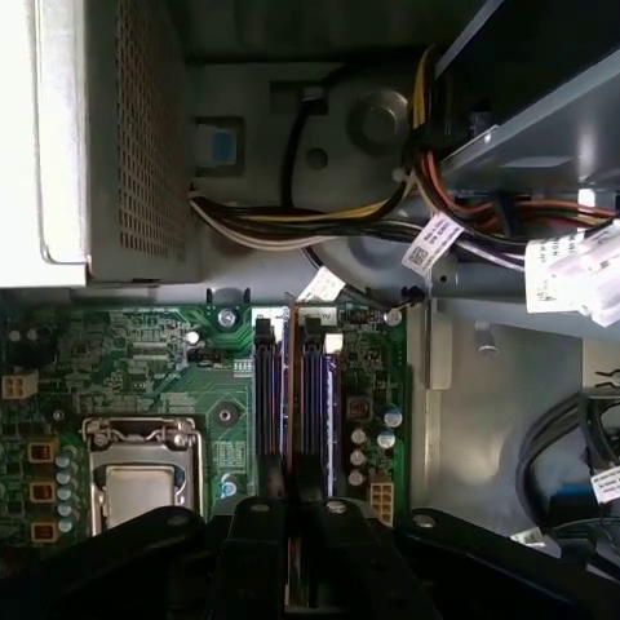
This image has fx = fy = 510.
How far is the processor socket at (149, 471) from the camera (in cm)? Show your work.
True span ≈ 5.1 cm
Opposite edges: (90, 476), (203, 467)
Span in pixels = √((203 - 90)² + (476 - 467)²) = 113 px
Depth = focal length × true span / span in pixels = 510 × 5.1 / 113 = 23.0 cm
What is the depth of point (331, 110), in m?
0.23
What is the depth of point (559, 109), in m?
0.11
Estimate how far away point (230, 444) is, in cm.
22.8
